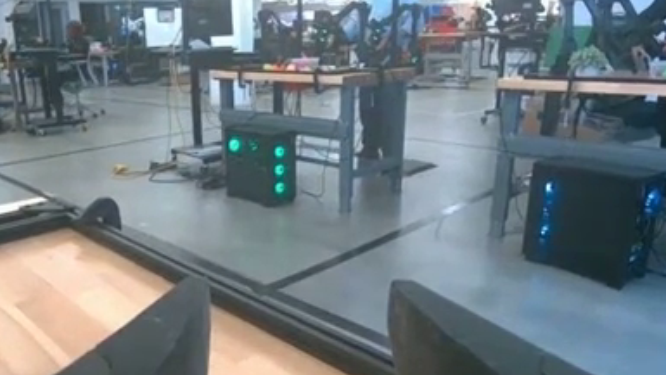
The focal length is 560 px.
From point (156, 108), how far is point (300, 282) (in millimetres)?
3321

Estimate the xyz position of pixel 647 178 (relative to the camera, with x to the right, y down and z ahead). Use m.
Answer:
(1.175, -0.026, 2.305)

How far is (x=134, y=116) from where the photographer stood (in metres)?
4.967

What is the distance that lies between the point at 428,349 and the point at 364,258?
8.188ft

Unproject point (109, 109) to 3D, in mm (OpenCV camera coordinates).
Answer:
(-2102, -740, 5054)

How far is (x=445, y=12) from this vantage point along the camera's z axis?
4800 mm

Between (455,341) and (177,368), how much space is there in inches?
1.55

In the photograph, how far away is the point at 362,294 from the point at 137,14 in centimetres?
351.5

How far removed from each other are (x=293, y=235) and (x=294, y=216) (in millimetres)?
286

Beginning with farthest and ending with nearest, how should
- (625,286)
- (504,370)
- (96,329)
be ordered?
(625,286) → (96,329) → (504,370)

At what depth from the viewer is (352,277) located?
7.747ft

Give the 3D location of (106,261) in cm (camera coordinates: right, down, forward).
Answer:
(-28.1, 9.2, 65.6)

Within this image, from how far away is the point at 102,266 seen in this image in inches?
25.35

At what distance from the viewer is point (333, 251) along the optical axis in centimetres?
261.7

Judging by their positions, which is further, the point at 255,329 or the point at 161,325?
the point at 255,329

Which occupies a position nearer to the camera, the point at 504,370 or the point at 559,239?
the point at 504,370

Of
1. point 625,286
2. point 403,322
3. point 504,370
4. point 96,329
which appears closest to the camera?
point 504,370

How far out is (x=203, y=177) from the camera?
11.985ft

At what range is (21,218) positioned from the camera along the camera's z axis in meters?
0.748

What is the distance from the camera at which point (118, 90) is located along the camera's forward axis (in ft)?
16.448

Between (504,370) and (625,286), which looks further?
(625,286)

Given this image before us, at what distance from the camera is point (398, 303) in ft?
0.336

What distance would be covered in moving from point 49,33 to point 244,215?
270.4 centimetres
